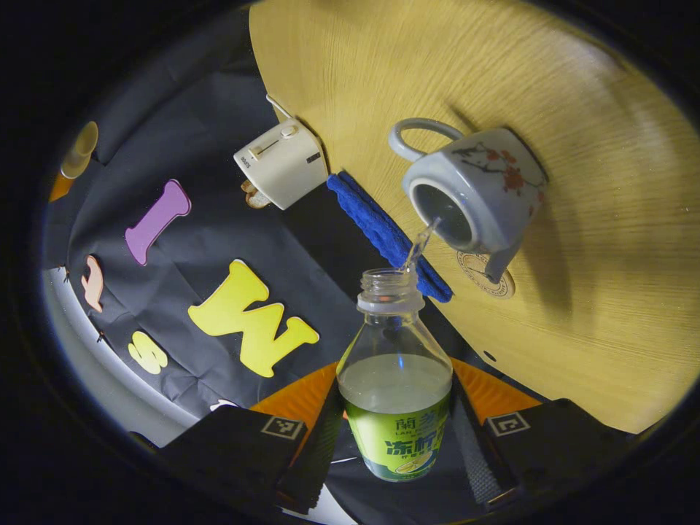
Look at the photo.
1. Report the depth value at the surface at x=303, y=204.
599 mm
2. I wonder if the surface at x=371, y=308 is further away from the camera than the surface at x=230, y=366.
no
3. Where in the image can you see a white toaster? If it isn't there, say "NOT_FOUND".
x=281, y=161
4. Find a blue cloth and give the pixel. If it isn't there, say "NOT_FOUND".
x=381, y=234
